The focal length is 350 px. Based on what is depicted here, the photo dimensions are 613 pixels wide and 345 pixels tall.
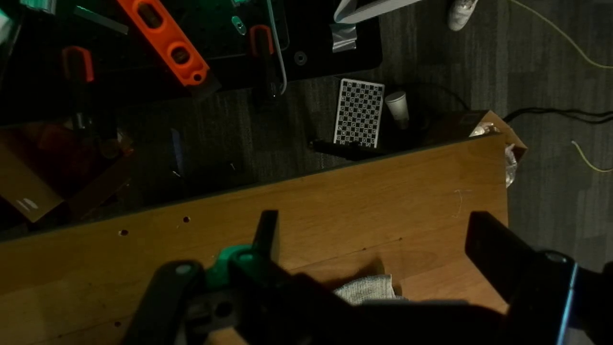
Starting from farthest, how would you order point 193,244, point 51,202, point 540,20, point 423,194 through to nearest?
point 540,20 → point 51,202 → point 423,194 → point 193,244

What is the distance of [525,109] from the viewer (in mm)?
1739

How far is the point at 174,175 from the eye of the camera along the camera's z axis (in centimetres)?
130.2

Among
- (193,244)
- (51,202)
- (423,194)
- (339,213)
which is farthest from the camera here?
(51,202)

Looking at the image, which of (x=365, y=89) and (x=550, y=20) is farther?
(x=550, y=20)

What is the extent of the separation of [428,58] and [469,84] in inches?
9.80

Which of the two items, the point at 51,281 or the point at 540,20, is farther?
the point at 540,20

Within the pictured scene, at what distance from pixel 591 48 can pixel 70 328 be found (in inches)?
92.57

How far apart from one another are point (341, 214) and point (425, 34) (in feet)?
4.133

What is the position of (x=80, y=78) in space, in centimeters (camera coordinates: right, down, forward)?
(-27.3, -11.6, 42.4)

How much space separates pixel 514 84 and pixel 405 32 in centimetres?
63.8

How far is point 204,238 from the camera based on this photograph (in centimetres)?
50.3

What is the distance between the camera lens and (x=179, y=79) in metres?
0.448

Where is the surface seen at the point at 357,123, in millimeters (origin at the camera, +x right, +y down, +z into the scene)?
(211, -216, 1480)

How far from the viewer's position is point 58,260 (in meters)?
0.455

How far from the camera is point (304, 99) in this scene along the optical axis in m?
1.392

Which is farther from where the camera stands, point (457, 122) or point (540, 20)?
point (540, 20)

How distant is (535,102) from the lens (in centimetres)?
174.9

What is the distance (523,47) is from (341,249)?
5.366 ft

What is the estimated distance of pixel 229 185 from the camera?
4.491 feet

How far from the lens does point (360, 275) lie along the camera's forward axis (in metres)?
0.588

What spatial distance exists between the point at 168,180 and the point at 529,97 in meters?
1.716

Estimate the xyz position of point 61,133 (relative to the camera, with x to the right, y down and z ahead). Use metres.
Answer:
(-0.806, -0.134, 1.151)
